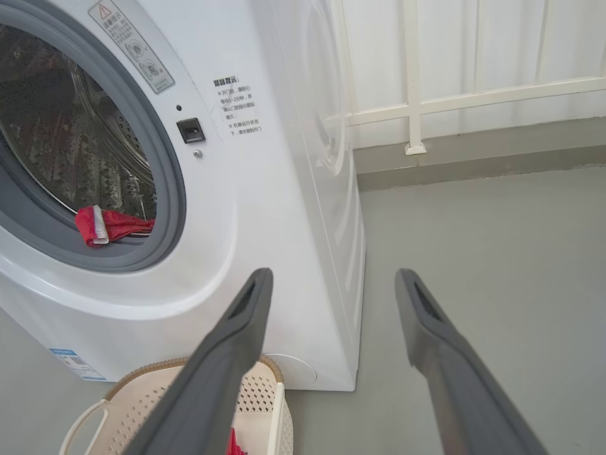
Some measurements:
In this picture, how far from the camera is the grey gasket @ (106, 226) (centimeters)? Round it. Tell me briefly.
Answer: Relative to the camera, the grey gasket @ (106, 226) sits at a depth of 52 centimeters.
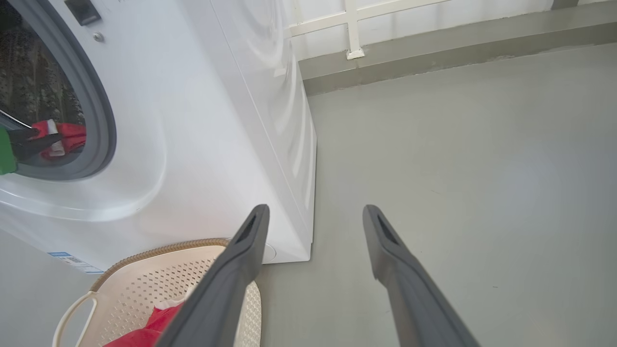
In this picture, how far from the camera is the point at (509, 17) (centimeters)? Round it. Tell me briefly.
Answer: Relative to the camera, the point at (509, 17) sits at a depth of 96 centimeters.
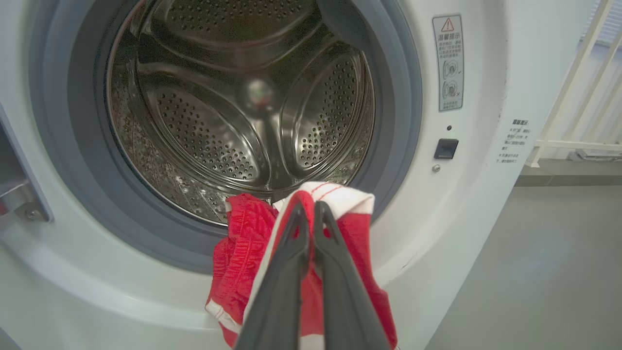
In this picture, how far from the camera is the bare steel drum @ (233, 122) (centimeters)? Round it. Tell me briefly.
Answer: Relative to the camera, the bare steel drum @ (233, 122) sits at a depth of 53 centimeters.
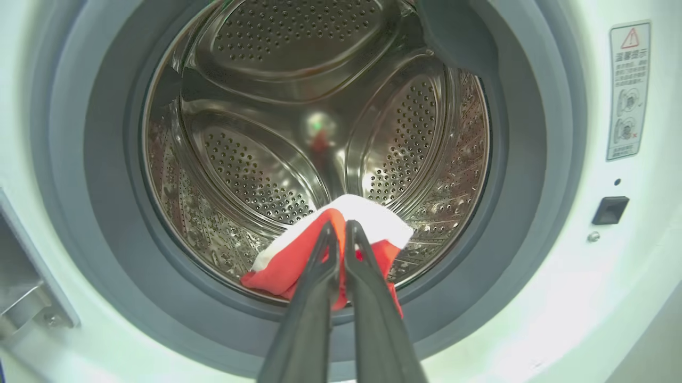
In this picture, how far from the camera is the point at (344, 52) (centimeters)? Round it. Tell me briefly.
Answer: Relative to the camera, the point at (344, 52) sits at a depth of 41 centimeters.
